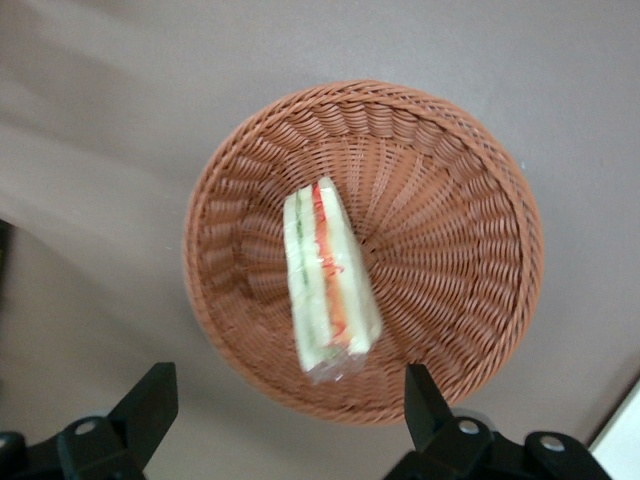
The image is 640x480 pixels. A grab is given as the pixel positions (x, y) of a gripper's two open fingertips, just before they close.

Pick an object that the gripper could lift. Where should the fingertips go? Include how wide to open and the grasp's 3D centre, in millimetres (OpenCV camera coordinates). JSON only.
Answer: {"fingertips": [[284, 335], [384, 299]], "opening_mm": 79, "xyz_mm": [7, 52, 280]}

